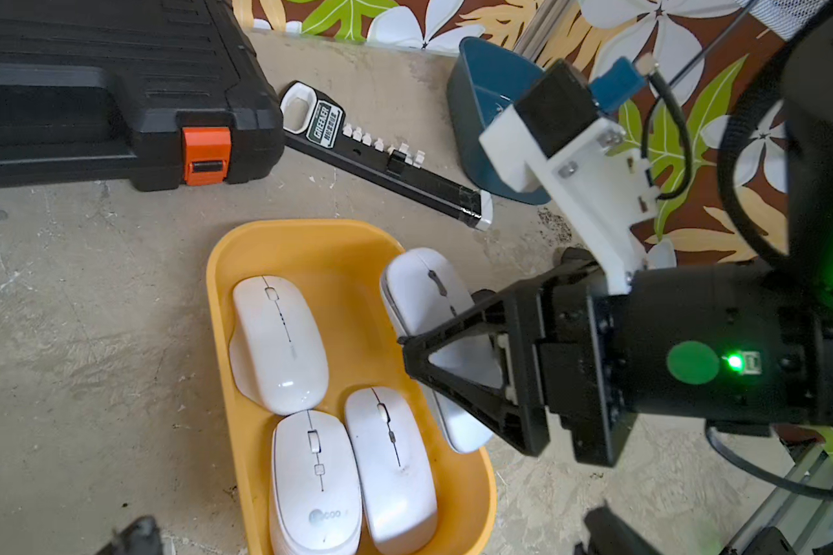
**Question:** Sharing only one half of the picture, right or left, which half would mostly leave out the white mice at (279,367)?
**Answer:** right

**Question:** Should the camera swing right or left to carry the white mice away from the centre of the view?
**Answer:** right

